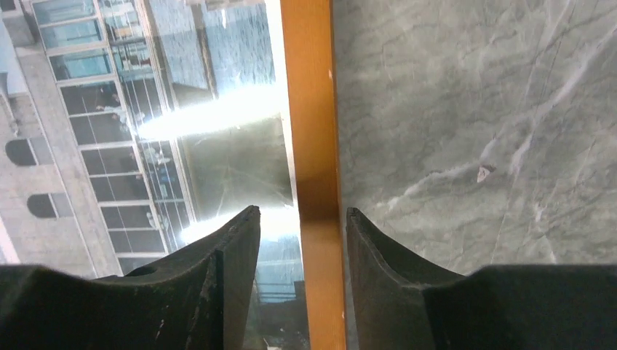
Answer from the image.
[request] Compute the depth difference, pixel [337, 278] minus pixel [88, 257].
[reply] -5.4 cm
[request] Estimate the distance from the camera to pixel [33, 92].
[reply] 18.0 cm
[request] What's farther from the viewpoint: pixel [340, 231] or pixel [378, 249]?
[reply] pixel [340, 231]
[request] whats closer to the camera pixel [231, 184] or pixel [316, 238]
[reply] pixel [316, 238]
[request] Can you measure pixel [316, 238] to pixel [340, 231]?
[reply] 1.2 cm
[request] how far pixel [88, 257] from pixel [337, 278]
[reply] 17.4 cm
